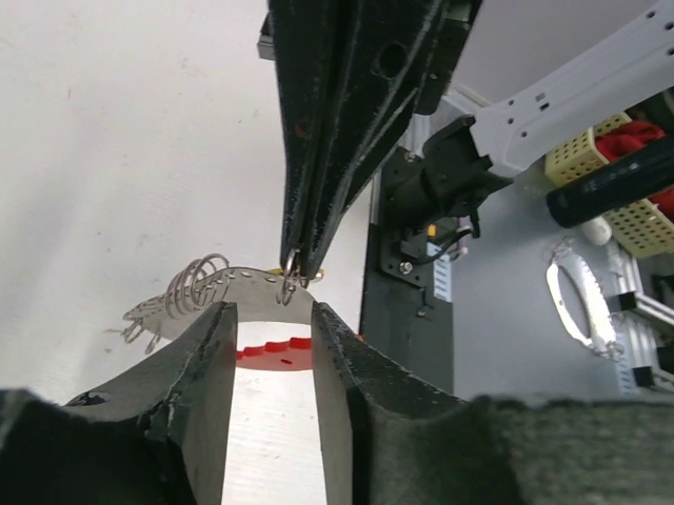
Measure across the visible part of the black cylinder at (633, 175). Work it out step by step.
Physical size ~ 6.5 cm
Edges: (624, 156), (644, 197)
Size in pixels = sqrt((644 - 624)**2 + (197 - 156)**2) = 46 px
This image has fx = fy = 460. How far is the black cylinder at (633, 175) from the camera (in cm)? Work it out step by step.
Depth = focal length * physical size / size in pixels = 460 * 6.5 / 46 = 65.0 cm
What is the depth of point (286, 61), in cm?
13.5
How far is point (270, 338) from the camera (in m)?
0.433
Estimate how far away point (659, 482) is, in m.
0.030
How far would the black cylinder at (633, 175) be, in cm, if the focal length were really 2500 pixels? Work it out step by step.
Depth = focal length * physical size / size in pixels = 2500 * 6.5 / 46 = 353.3 cm
